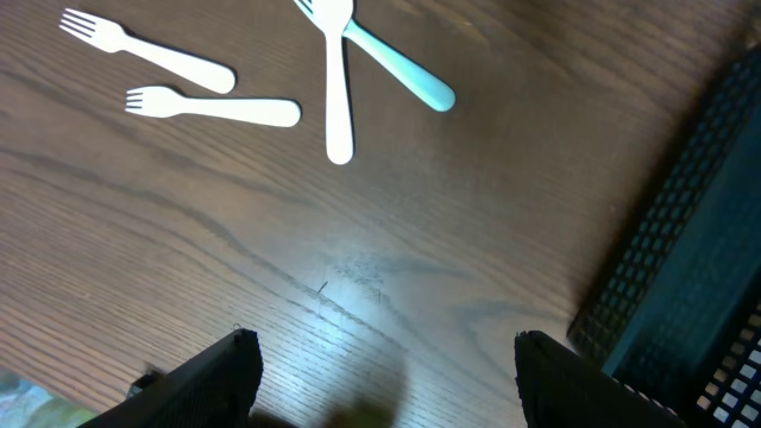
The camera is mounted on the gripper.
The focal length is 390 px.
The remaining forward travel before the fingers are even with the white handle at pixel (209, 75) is 283 millimeters.
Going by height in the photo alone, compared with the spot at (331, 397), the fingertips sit higher.
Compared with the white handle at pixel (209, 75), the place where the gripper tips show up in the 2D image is lower.
